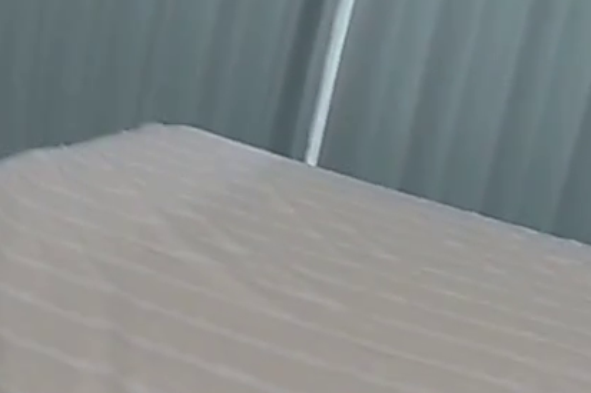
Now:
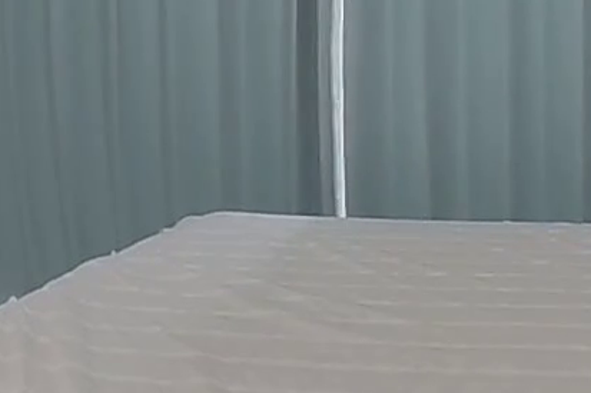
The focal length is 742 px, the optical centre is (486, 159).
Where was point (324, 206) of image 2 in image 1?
[294, 146]
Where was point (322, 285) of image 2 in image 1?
[266, 238]
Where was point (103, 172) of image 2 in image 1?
[83, 52]
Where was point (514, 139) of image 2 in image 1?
[504, 128]
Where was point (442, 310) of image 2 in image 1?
[381, 301]
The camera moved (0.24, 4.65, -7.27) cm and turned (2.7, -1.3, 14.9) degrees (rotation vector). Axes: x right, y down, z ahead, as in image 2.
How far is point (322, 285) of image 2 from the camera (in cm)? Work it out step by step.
In image 1: (266, 238)
Lens distortion: too large to triangulate
Depth ≈ 112.9 cm
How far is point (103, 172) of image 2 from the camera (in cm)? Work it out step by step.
In image 1: (83, 52)
Lens distortion: too large to triangulate
Depth ≈ 193.6 cm
